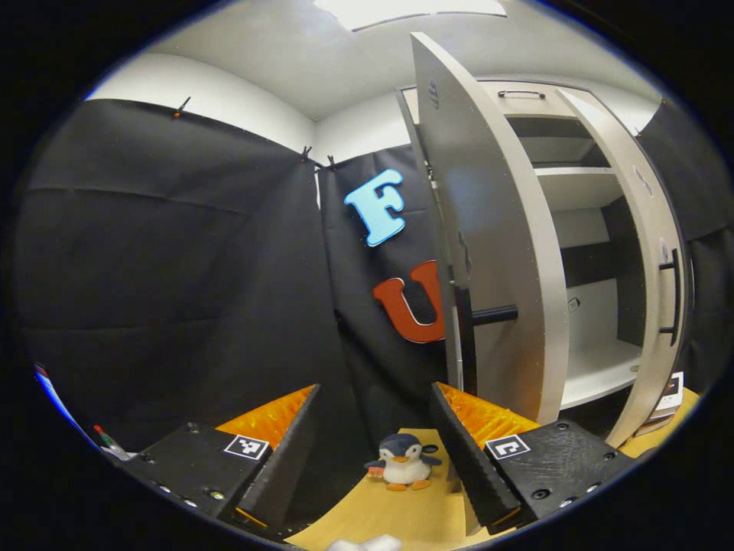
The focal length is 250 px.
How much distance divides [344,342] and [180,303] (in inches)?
29.30

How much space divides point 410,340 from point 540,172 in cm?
87.0

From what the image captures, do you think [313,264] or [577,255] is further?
[313,264]

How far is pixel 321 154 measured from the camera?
1615 mm

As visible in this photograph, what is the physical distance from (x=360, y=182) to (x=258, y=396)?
1100mm

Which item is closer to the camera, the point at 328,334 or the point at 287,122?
the point at 328,334

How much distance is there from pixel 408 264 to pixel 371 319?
31.7 centimetres

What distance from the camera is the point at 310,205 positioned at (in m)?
1.073

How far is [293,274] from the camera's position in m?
0.936

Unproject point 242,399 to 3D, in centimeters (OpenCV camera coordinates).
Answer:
(-40.2, 43.6, 61.7)

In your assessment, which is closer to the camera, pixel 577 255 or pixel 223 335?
pixel 577 255

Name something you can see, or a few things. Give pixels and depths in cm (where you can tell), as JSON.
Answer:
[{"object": "cabinet", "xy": [579, 252], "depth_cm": 47.9}, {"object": "small plush penguin", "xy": [401, 471]}, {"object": "bench", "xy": [418, 513]}]

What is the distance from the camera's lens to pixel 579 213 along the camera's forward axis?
0.477 metres

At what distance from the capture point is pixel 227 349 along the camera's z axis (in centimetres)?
63.3

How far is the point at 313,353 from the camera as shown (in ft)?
3.045

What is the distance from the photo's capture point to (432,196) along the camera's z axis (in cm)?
35.8

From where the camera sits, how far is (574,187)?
331 millimetres

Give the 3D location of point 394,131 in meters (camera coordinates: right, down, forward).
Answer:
(0.164, -1.123, 1.420)
